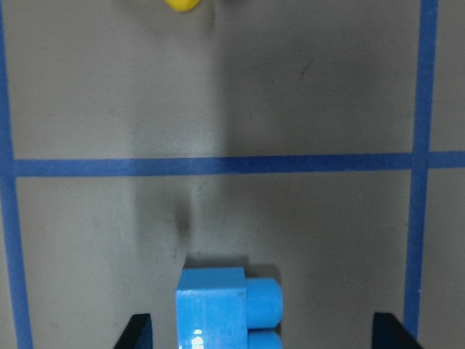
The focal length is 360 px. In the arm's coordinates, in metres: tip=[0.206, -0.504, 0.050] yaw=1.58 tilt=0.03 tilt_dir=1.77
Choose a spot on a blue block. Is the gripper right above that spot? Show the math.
Blue block: at (221, 304)
Going straight down, the gripper lands at: (257, 285)
Error right in the picture ≈ -0.020 m
Error up in the picture ≈ -0.006 m
Picture right, in the arm's axes = (cos(yaw), sin(yaw)) = (cos(1.58), sin(1.58)) = (-0.009, 1.000)
Picture up, in the arm's axes = (-sin(yaw), cos(yaw)) = (-1.000, -0.009)
Move = error right × picture right + error up × picture up = -0.020 × (-0.009, 1.000) + (-0.006) × (-1.000, -0.009) = (0.006, -0.020) m
Target = tip + move = (0.206, -0.504) + (0.006, -0.020) = (0.212, -0.524) m
Length of the move = √(0.006² + (-0.020)²) = 0.021 m
Lined up (within 0.02 m)? 0.021 ≥ 0.02, so no
